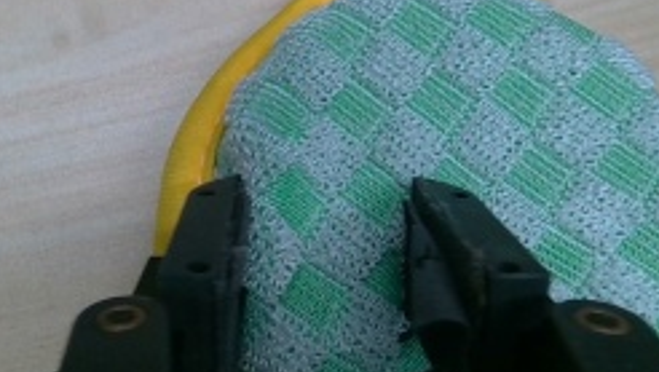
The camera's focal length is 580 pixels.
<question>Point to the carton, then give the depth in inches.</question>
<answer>Not in frame.</answer>
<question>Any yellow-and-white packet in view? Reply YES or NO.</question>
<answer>NO.</answer>
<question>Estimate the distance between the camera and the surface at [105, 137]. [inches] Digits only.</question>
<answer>5.0</answer>
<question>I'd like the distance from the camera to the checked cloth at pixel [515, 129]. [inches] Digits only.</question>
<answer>4.6</answer>
